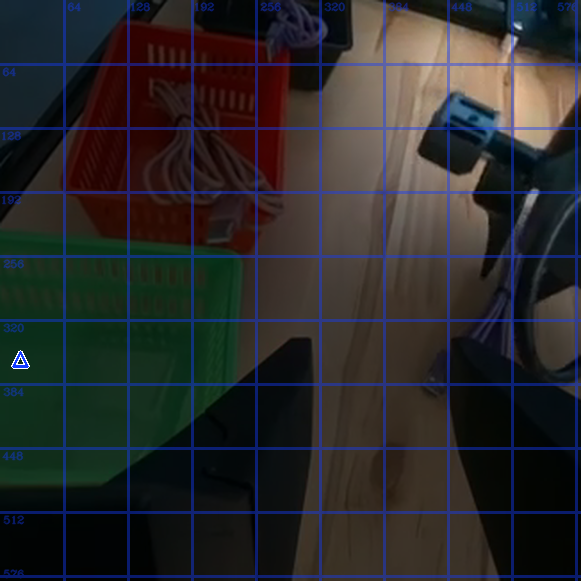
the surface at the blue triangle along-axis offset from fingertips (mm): 162
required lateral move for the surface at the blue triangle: left
